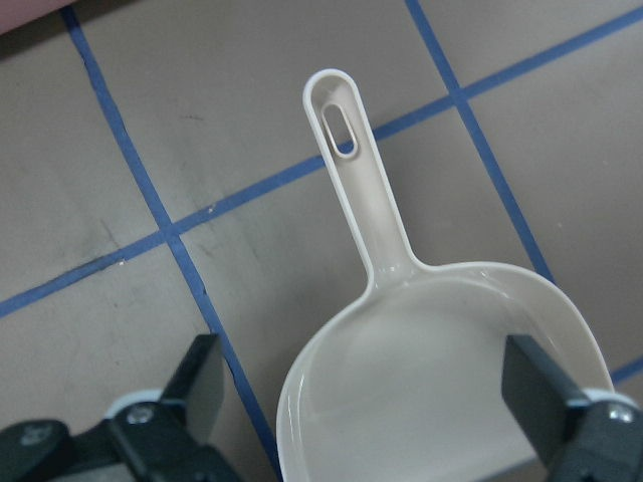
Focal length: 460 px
please estimate depth for the point at <367, 228>
Answer:
Approx. 0.345 metres.
please estimate depth for the point at <119, 194>
Answer:
Approx. 0.336 metres.
please estimate depth for the point at <510, 405>
Answer:
Approx. 0.141 metres.
please estimate depth for the point at <148, 207>
Answer:
Approx. 0.337 metres.
please estimate depth for the point at <7, 311>
Answer:
Approx. 0.327 metres.
please estimate depth for the point at <357, 108>
Answer:
Approx. 0.351 metres.
Calculate the distance from the point at <510, 405> to the point at <103, 229>.
Answer:
Approx. 0.295 metres.
